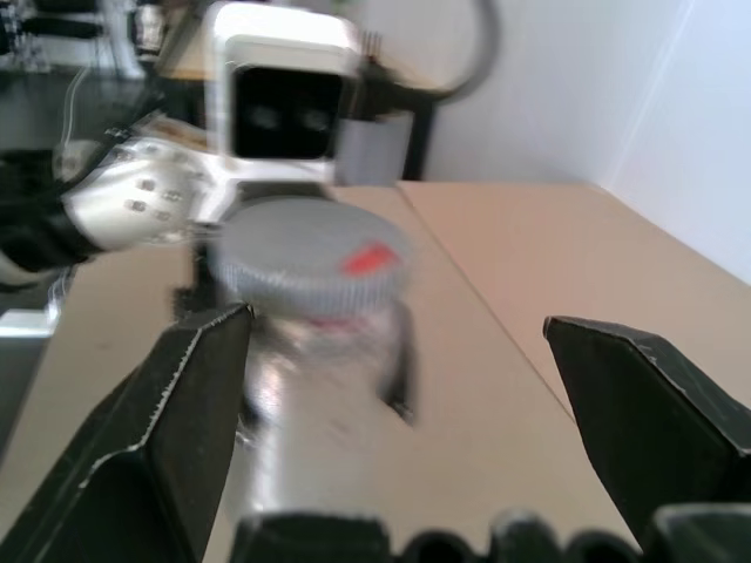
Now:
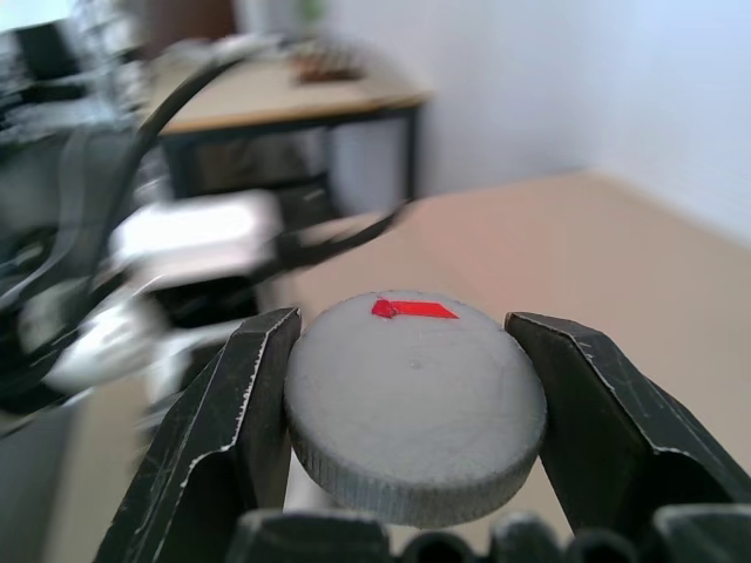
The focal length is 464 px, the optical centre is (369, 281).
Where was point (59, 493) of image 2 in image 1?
[32, 382]
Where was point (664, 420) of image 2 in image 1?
on the gripper
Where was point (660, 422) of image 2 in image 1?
on the gripper
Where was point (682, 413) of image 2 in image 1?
on the gripper
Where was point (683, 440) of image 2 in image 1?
on the gripper
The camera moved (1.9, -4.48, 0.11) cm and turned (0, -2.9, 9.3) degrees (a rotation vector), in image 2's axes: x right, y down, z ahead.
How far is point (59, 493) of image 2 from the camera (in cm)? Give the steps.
In image 1: (32, 382)
Lens distortion: small
Corrected for the turn = (32, 382) rotated by (0, 2.9, -9.3) degrees = (86, 428)
Parallax in y = 428 - 493 = -65 px
Pixels from centre = 428 - 281 = 147 px
Depth = (focal length × move down - pixels from centre × move ahead) / parallax = (464 × (-4.48) - 147 × 0.11) / (-65) = (-2078.72 - 16.17) / (-65) = -2094.89 / (-65) = 32.2 cm
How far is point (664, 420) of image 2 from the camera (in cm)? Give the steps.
In image 1: it moves with the camera, so can't triangulate
Estimated depth ≈ 6.1 cm
